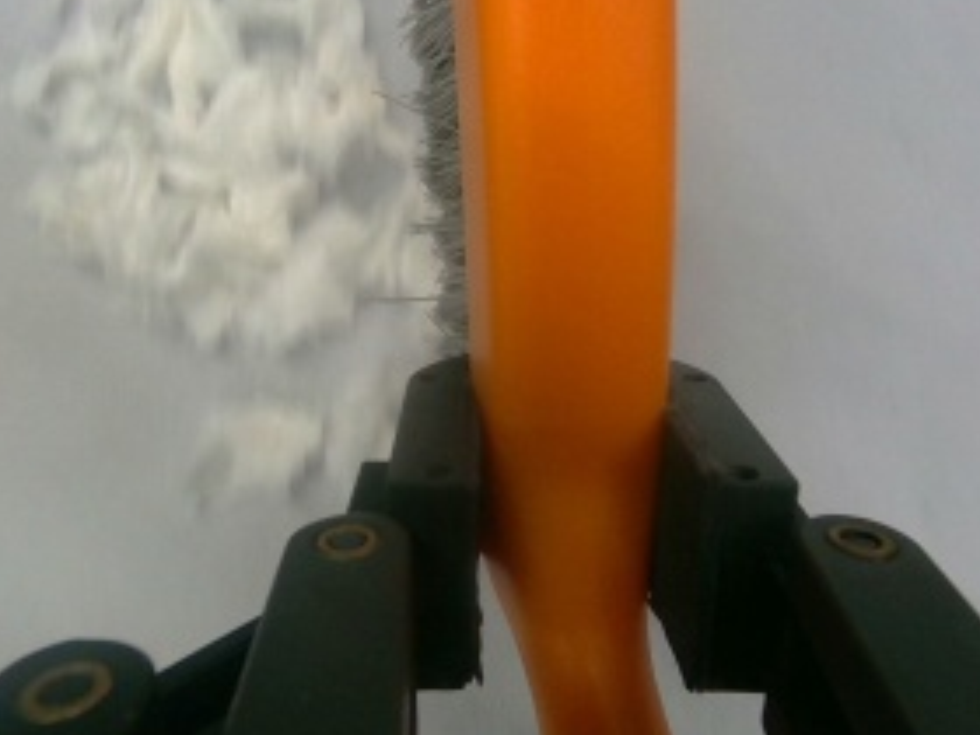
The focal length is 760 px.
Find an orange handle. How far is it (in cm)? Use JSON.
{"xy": [565, 19], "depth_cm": 7.7}
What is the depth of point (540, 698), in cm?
9.6
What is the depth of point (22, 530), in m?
0.221
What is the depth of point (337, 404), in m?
0.200
